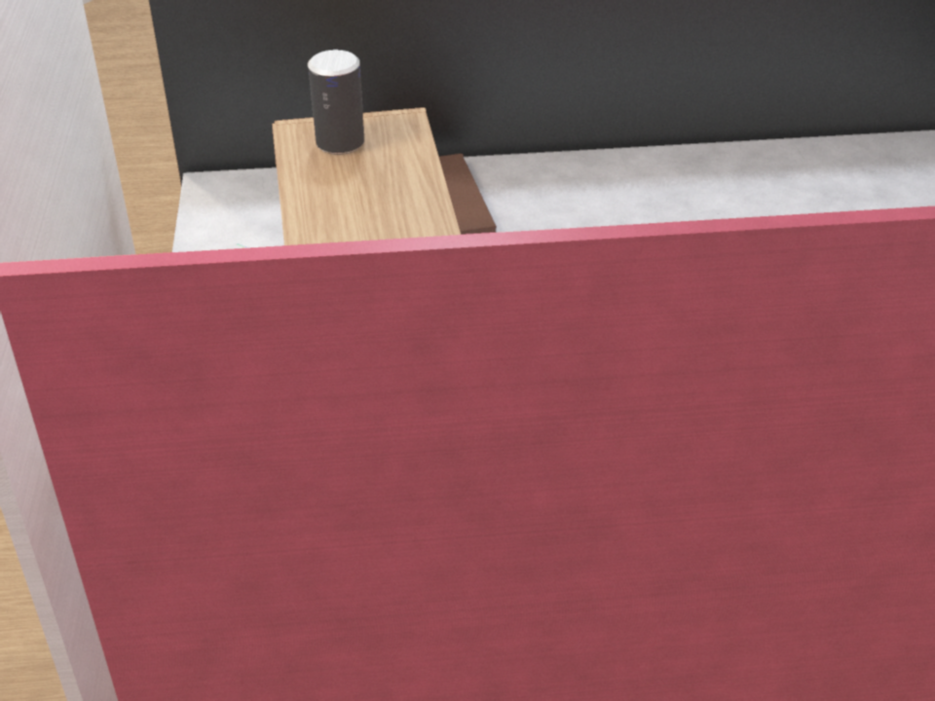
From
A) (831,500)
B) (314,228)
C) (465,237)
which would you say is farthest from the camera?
(314,228)

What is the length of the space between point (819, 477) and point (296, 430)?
553mm

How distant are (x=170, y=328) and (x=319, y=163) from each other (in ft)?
1.912

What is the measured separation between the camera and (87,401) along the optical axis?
1199 mm

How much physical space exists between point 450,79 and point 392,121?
0.433 metres

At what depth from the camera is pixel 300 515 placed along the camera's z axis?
1.321m

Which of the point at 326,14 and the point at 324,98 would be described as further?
the point at 326,14

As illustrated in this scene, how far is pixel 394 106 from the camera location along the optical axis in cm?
219.6

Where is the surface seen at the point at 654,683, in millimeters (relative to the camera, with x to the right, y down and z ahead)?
(227, 406, 1562)

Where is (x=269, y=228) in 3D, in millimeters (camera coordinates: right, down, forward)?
(-323, -199, 2089)

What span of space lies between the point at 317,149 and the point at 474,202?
436 millimetres

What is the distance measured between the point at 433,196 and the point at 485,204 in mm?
473

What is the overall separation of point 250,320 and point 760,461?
0.549m

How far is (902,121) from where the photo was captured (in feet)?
7.580

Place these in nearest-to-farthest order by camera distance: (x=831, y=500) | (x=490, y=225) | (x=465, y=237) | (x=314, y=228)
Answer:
(x=465, y=237)
(x=831, y=500)
(x=314, y=228)
(x=490, y=225)

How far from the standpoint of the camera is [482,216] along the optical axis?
81.15 inches

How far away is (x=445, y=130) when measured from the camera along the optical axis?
2.235 metres

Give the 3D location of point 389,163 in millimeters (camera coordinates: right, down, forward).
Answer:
(-103, -246, 1685)

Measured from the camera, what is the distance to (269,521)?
4.337 feet

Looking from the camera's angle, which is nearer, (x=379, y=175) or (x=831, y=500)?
(x=831, y=500)

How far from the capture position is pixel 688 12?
2137mm

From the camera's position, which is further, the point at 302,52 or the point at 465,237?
the point at 302,52

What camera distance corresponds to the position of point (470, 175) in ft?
7.080
